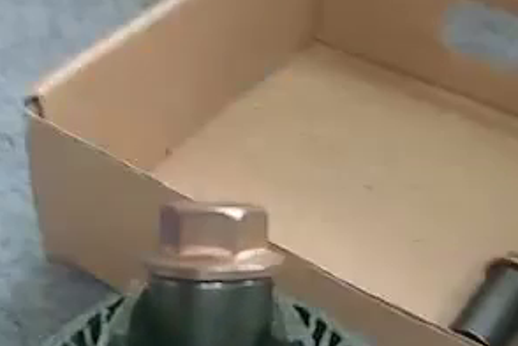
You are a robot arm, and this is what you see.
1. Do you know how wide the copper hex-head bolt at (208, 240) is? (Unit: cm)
Roughly 1.1 cm.
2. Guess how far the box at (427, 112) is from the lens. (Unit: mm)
Approximately 350 mm.
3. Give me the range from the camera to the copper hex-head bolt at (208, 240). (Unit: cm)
11.5 cm.
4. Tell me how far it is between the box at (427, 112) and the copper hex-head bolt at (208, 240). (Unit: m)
Around 0.249 m.
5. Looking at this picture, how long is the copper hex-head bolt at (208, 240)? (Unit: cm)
About 1.6 cm, I think.
